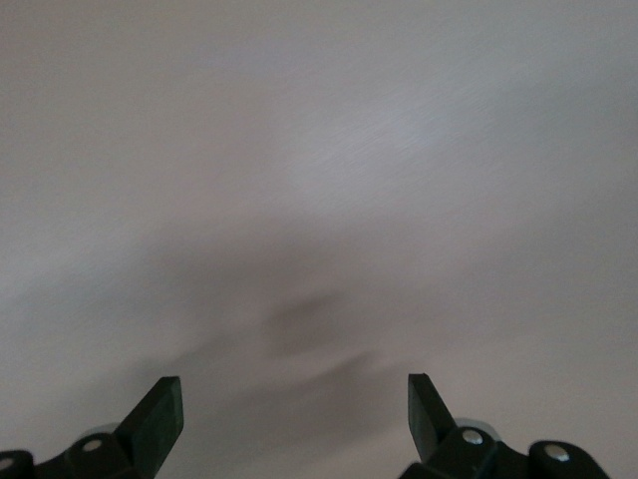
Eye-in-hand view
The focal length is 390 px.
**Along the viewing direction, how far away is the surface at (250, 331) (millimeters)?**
193 millimeters

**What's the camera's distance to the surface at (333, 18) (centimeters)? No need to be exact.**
18 centimeters

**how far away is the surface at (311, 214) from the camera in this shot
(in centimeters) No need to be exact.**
19 centimeters

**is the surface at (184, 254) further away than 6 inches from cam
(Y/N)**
Y

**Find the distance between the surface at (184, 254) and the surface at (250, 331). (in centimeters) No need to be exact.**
5 centimeters

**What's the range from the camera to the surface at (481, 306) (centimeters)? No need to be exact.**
19 centimeters

